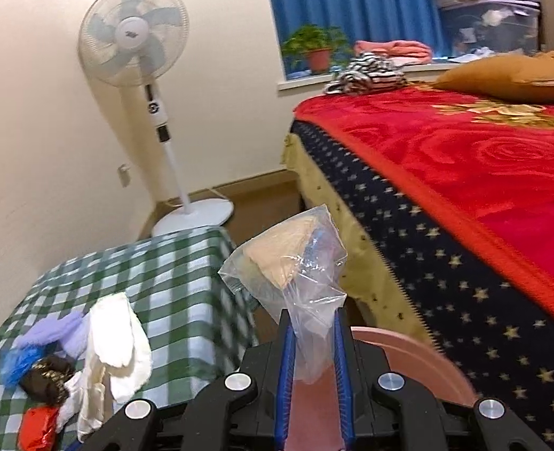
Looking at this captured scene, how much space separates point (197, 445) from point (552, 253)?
0.23 m

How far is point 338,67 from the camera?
1.72 m

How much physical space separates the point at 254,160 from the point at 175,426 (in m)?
1.60

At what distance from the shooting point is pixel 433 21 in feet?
6.12

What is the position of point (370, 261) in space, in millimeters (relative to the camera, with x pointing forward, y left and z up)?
(447, -130, -50)

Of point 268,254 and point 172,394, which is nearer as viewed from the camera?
point 268,254

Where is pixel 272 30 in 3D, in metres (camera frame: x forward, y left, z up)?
(1.356, 0.044, 0.916)

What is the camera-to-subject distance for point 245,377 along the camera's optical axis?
0.08 metres

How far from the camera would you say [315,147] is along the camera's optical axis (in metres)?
0.73

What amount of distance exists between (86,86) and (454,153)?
1271 mm

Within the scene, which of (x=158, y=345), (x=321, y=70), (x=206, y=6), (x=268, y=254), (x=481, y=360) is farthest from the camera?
(x=321, y=70)

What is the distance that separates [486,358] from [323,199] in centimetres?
55.0

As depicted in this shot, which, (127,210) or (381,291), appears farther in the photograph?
(127,210)

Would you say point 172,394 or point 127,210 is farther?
point 127,210

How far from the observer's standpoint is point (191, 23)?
1.28m

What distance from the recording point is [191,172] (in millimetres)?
1587

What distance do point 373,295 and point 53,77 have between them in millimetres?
1113

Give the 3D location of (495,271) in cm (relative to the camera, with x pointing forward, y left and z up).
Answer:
(19.0, -15.0, -3.1)

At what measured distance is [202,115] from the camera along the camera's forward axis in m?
1.48

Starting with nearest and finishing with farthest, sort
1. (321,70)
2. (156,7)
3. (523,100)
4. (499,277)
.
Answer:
(499,277) → (523,100) → (156,7) → (321,70)

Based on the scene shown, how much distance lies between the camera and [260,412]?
7.1 centimetres

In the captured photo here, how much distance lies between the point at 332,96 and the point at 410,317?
784 mm

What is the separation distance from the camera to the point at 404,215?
0.32 meters
